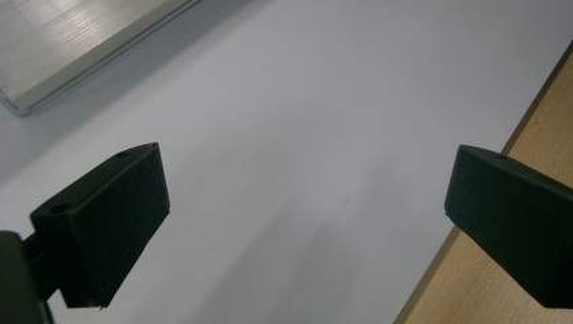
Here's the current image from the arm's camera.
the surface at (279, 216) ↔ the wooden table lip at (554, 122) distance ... 6.9 inches
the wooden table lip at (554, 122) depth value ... 6.9 inches
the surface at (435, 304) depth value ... 4.9 inches
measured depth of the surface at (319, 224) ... 5.5 inches
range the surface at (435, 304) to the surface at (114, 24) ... 10.7 inches
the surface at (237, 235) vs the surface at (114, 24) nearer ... the surface at (237, 235)
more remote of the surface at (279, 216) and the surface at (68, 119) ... the surface at (68, 119)
